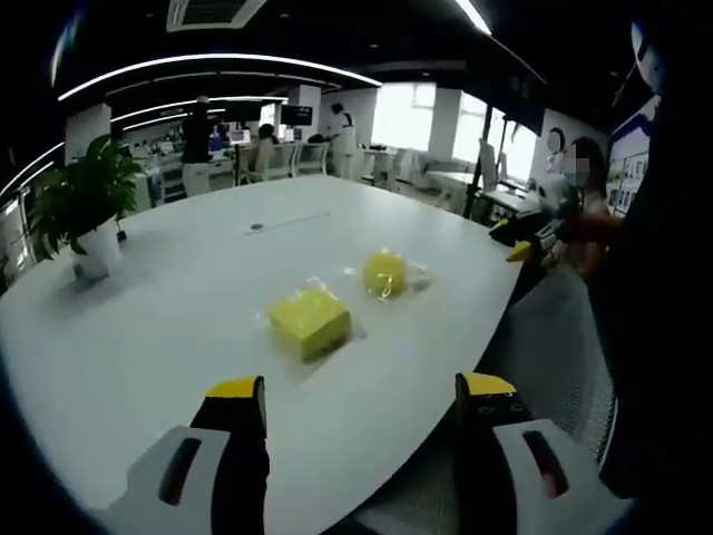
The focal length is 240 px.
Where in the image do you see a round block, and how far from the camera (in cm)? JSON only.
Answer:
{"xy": [386, 273], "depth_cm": 39.4}

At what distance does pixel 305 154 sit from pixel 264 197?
244.4 centimetres

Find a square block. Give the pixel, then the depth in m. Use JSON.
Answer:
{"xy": [310, 323], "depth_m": 0.272}

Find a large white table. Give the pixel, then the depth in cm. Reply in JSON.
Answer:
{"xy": [167, 323], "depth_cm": 26.8}

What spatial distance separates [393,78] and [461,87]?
171.0 centimetres

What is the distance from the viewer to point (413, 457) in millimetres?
175

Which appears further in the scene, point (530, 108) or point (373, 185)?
point (373, 185)

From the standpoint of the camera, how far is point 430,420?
0.211 meters

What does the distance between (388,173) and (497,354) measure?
475.7cm

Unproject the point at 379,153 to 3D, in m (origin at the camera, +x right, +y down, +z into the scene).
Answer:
(0.393, -2.368, 4.479)

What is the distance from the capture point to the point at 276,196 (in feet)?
2.842

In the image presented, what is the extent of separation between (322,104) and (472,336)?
25.296 ft

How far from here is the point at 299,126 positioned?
331.7 centimetres

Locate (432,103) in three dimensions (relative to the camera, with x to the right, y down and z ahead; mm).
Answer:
(1614, -3662, 4143)

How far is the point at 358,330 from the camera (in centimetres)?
32.6

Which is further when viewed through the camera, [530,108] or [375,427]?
[530,108]

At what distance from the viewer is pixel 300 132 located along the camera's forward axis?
133.80 inches

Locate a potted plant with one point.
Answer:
(84, 206)

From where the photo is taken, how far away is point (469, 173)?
4.134 metres

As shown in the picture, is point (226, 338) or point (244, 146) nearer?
point (226, 338)

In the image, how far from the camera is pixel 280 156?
2.424 metres
